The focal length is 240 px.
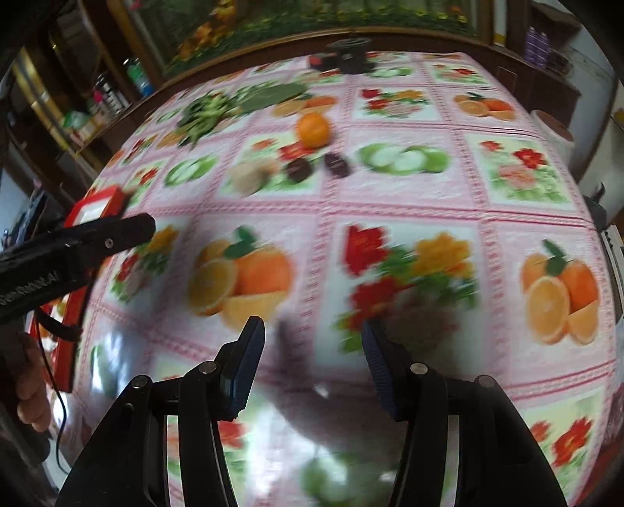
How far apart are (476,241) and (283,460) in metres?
0.18

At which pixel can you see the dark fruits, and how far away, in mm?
(337, 165), 180 mm

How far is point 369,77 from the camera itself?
0.29 meters

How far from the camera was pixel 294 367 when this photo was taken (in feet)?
0.42

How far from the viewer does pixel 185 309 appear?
163 mm

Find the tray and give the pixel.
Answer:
[98,202]

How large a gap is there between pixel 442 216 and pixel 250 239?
14.4 centimetres

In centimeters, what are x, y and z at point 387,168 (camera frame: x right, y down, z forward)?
(6.5, -7.7, 18.5)

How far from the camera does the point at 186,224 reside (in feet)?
0.67

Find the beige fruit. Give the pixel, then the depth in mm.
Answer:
(251,174), 187 mm

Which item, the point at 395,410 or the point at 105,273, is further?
the point at 105,273

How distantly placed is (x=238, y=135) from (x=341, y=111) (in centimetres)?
13.0

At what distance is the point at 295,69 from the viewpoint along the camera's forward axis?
0.36 meters

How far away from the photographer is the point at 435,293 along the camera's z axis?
0.13m

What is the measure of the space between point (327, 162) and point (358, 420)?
0.18 meters

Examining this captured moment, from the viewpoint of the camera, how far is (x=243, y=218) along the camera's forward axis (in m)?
0.19

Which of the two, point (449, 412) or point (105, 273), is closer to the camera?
point (449, 412)

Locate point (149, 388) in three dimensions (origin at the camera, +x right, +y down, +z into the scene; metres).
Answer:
(-0.056, 0.045, 0.061)

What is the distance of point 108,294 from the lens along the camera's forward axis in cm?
19.2

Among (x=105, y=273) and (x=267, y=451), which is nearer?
(x=267, y=451)
